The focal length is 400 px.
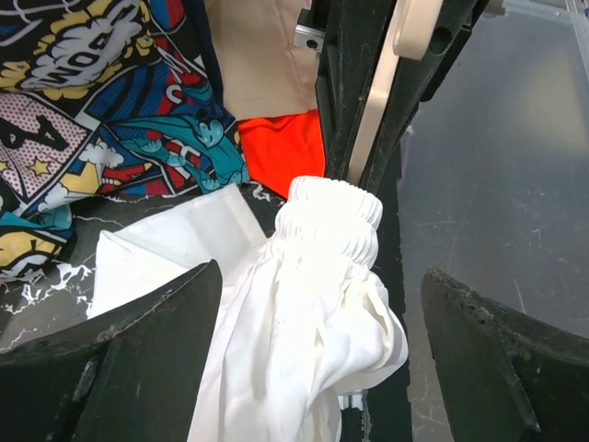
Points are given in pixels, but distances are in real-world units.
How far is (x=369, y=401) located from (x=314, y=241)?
0.336m

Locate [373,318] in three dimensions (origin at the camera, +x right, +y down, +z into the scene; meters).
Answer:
(0.029, 0.036, 0.145)

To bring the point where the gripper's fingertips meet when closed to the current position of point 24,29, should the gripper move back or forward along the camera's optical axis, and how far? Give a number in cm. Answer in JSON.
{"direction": "forward", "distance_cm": 15.2}

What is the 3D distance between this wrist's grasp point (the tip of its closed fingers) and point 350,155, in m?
0.049

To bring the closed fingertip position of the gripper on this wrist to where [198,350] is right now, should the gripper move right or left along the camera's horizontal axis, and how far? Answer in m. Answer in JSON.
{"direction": "left", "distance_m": 0.039}

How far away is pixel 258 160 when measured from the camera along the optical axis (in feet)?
1.604

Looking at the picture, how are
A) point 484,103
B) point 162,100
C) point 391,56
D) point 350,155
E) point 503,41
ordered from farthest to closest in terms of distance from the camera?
point 503,41, point 484,103, point 162,100, point 350,155, point 391,56

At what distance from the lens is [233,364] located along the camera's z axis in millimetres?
135

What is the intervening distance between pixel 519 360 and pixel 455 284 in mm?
46

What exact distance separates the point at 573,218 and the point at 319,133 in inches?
15.86

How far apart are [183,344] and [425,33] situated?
101 millimetres

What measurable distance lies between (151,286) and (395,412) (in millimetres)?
294

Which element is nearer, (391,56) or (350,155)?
(391,56)

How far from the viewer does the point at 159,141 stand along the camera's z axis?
0.471 meters

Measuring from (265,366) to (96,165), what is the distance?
0.367m

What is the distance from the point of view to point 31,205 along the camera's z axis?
1.260 ft

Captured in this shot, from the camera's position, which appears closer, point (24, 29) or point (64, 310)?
point (24, 29)

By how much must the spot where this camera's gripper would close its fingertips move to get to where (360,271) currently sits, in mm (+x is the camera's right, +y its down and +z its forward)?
(16, 0, 2)

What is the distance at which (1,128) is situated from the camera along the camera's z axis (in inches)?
15.70

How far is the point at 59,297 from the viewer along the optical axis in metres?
0.412

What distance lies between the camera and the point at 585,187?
0.587 meters

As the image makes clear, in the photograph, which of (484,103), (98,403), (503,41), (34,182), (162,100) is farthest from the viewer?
(503,41)

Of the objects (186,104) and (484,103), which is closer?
(186,104)

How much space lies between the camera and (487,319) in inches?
3.49

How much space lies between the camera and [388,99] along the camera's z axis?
0.495ft

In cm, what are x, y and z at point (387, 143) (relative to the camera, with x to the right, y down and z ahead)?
(3.8, -3.1, 15.8)

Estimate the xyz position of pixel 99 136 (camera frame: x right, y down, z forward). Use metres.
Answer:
(-0.202, -0.088, 0.430)
